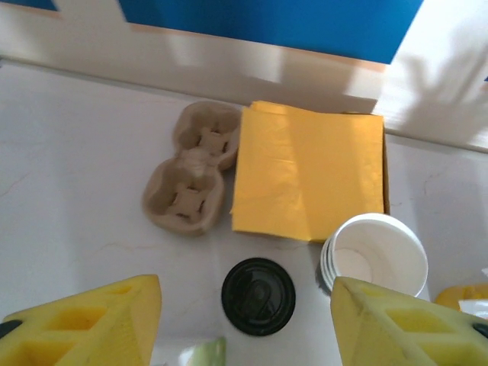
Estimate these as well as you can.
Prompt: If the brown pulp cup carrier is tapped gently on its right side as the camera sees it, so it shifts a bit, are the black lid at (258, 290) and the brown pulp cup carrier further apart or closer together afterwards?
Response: further apart

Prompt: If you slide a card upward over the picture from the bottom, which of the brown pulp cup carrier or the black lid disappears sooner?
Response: the black lid

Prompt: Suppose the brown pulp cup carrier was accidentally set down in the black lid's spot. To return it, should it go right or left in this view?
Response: left

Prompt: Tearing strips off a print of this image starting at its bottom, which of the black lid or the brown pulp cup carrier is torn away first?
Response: the black lid

